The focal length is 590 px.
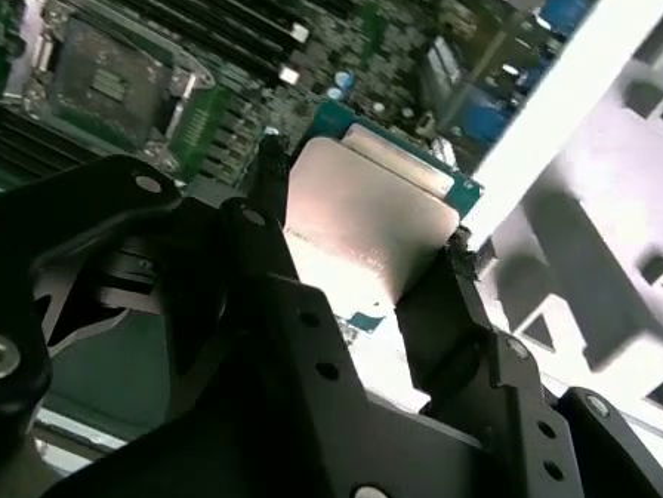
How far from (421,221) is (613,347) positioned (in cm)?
14.6

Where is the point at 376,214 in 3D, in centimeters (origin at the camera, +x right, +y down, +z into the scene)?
(1.1, -0.8, 14.3)

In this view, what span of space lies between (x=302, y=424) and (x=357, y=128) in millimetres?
83

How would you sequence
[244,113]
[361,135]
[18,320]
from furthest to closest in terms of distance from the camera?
1. [244,113]
2. [361,135]
3. [18,320]

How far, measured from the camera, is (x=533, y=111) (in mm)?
169

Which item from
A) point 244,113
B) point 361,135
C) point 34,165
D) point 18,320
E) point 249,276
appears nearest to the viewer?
point 18,320

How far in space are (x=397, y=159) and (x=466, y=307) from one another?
0.124 ft

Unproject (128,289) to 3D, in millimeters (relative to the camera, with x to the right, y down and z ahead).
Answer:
(-36, 7, 102)

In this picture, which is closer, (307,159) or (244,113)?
(307,159)

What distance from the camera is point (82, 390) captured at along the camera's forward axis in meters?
0.464

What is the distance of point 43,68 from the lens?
31.6 centimetres

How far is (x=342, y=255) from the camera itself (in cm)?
14.9

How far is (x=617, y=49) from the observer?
160mm

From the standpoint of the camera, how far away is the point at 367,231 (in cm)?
14.5

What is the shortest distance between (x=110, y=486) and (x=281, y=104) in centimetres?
28.6

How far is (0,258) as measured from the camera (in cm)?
7.5

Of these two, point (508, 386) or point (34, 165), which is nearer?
point (508, 386)

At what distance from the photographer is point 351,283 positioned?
0.503 feet

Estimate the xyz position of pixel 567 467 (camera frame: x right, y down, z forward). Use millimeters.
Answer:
(34, 32, 86)

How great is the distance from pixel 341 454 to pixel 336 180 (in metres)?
0.083

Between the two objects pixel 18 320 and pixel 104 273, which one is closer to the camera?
pixel 18 320

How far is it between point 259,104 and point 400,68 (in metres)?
0.078

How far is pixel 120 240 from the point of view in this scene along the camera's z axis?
97 millimetres
